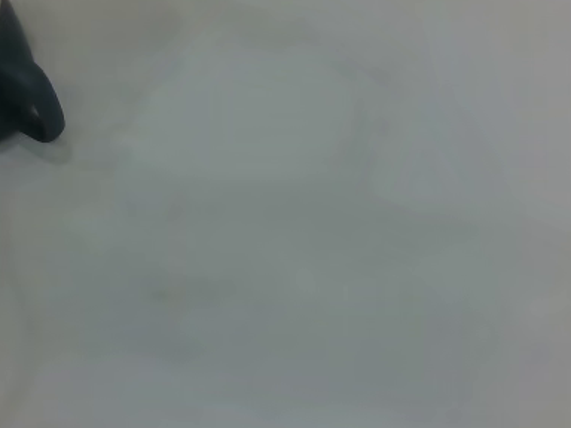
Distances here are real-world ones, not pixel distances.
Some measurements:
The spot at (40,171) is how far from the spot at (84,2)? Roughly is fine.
6 inches
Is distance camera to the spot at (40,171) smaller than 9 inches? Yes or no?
no
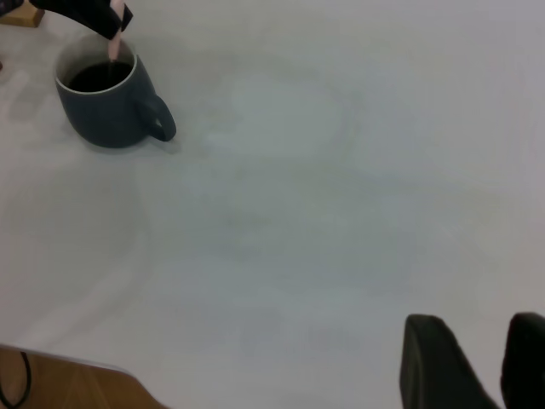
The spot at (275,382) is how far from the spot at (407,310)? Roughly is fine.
6 inches
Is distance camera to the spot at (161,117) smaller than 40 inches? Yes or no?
yes
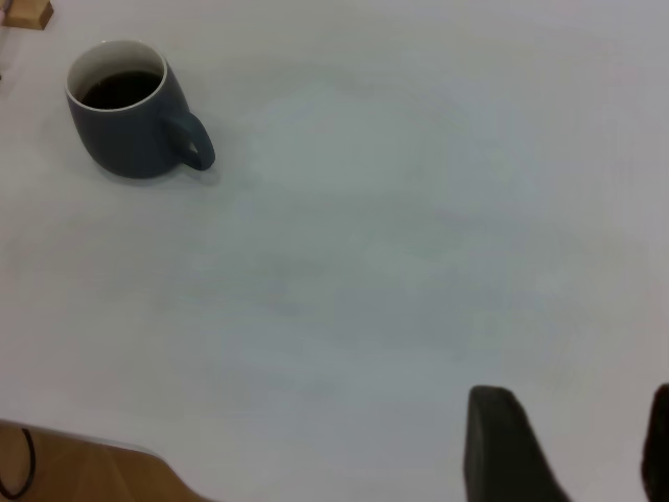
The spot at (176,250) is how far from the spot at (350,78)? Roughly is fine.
10 inches
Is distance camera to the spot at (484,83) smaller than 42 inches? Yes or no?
yes
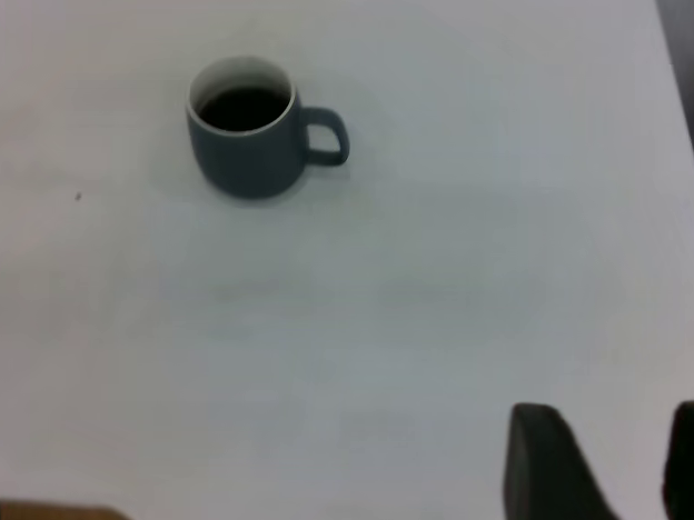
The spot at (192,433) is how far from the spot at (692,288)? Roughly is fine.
16 inches
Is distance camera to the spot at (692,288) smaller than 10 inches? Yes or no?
no
